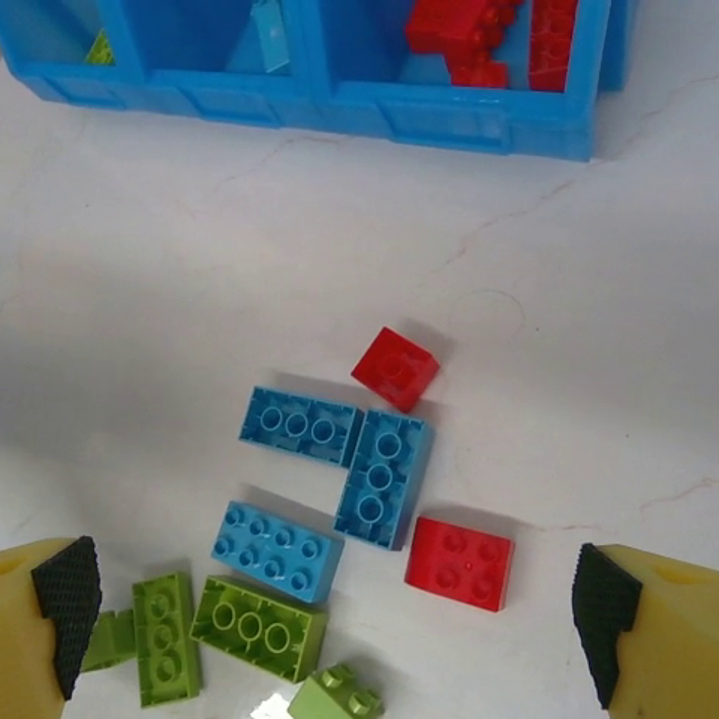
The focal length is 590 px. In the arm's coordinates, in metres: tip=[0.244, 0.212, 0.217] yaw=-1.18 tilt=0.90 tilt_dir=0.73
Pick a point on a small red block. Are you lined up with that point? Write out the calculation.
Small red block: pixel (459, 562)
Going straight down, the gripper lands at: (497, 579)
Error right in the image ≈ -0.017 m
Error up in the image ≈ 0.007 m
Image right, in the arm's axes = (cos(yaw), sin(yaw)) = (cos(-1.18), sin(-1.18)) = (0.381, -0.925)
Image up, in the arm's axes = (-sin(yaw), cos(yaw)) = (0.925, 0.381)
Move = error right · image right + error up · image up = -0.017 · (0.381, -0.925) + 0.007 · (0.925, 0.381) = (0.000, 0.018) m
Goal = tip + move = (0.244, 0.212) + (0.000, 0.018) = (0.244, 0.230) m
Distance to move = √(0.000² + 0.018²) = 0.018 m
Lined up (within 0.02 m)? 0.018 < 0.02, so yes
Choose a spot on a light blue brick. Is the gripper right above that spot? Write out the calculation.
Light blue brick: pixel (279, 553)
Going straight down, the gripper lands at: (497, 579)
Error right in the image ≈ -0.107 m
Error up in the image ≈ 0.011 m
Image right, in the arm's axes = (cos(yaw), sin(yaw)) = (cos(-1.18), sin(-1.18)) = (0.381, -0.925)
Image up, in the arm's axes = (-sin(yaw), cos(yaw)) = (0.925, 0.381)
Move = error right · image right + error up · image up = -0.107 · (0.381, -0.925) + 0.011 · (0.925, 0.381) = (-0.031, 0.103) m
Goal = tip + move = (0.244, 0.212) + (-0.031, 0.103) = (0.213, 0.315) m
Distance to move = √((-0.031)² + 0.103²) = 0.108 m
Lined up (within 0.02 m)? 0.108 ≥ 0.02, so no
